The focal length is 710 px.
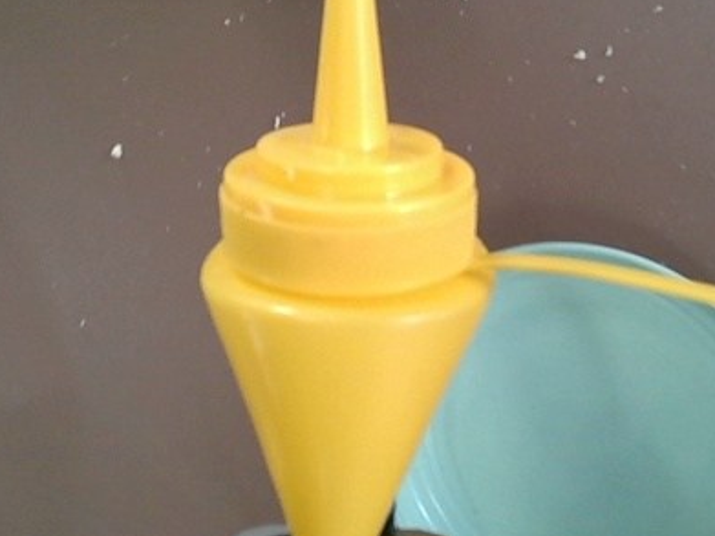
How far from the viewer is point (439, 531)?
0.368 metres

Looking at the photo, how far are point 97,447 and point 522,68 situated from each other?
0.384 m

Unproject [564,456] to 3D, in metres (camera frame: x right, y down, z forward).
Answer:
(0.100, 0.091, 0.340)

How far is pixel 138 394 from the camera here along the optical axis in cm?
48.4

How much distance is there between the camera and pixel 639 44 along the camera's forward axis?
305 millimetres

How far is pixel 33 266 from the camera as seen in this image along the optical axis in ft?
1.697

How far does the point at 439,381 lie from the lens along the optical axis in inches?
3.95

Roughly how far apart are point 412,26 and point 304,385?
296 mm

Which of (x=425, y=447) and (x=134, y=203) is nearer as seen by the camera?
(x=425, y=447)

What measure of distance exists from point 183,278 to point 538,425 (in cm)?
23.5

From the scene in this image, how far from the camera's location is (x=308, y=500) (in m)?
0.108

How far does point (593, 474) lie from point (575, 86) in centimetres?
18.4

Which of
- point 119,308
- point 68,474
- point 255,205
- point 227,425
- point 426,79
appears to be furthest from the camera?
point 68,474

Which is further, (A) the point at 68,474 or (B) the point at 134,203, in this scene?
(A) the point at 68,474

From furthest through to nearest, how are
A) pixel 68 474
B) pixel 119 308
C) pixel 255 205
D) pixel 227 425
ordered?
1. pixel 68 474
2. pixel 119 308
3. pixel 227 425
4. pixel 255 205

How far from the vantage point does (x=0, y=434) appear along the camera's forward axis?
559mm

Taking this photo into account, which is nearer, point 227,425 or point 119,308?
point 227,425

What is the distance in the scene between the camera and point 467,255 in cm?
9.8

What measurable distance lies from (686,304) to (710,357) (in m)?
0.026

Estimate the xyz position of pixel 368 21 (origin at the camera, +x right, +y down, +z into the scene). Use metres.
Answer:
(0.002, -0.034, 0.096)

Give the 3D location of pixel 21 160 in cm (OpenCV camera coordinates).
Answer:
(-23.6, -7.6, 51.0)

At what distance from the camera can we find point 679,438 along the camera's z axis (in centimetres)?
31.2

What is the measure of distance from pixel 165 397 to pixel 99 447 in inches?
3.01
